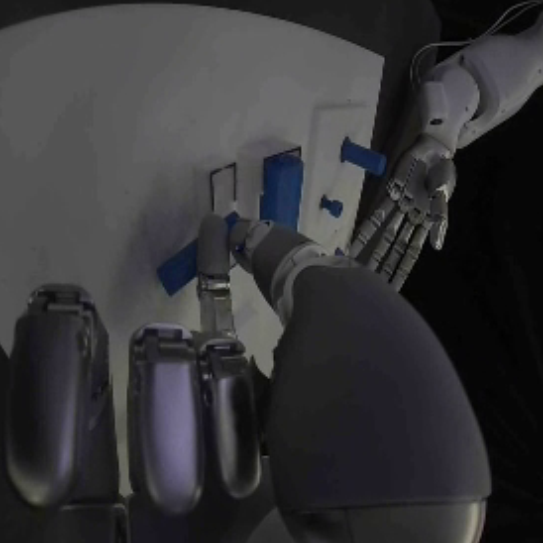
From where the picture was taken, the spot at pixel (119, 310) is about 0.124 meters away.
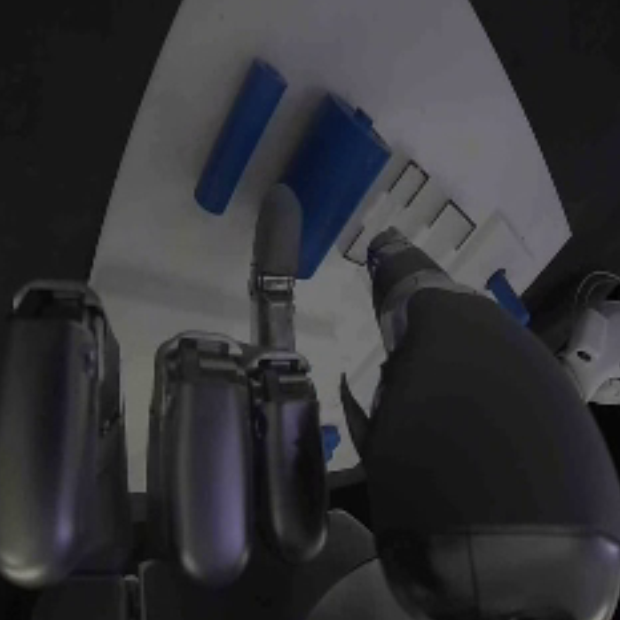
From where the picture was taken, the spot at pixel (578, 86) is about 0.194 meters away.
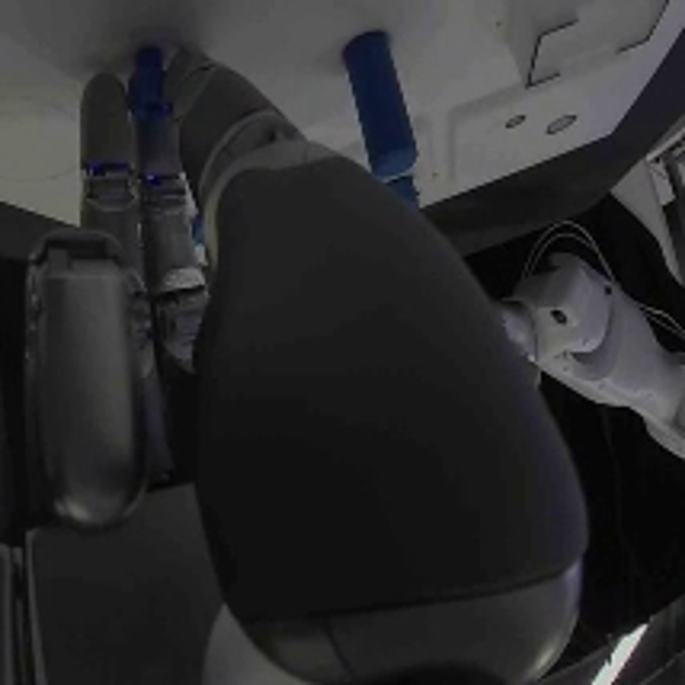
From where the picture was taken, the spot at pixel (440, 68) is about 0.177 meters away.
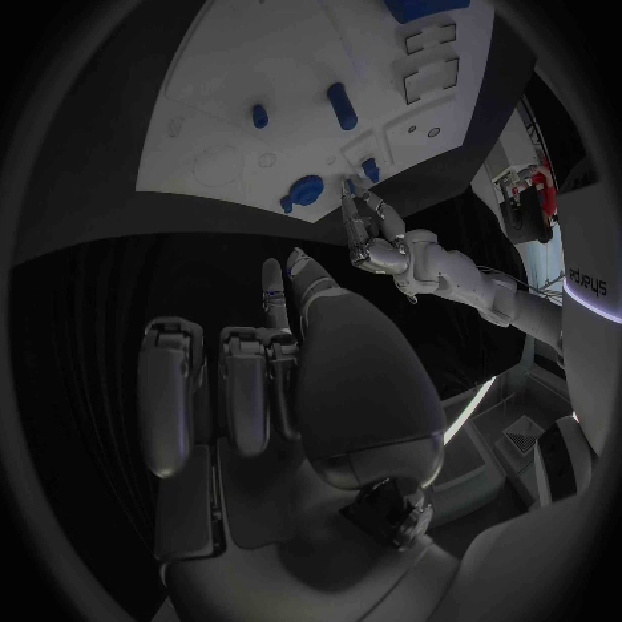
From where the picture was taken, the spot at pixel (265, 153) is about 0.181 meters away.
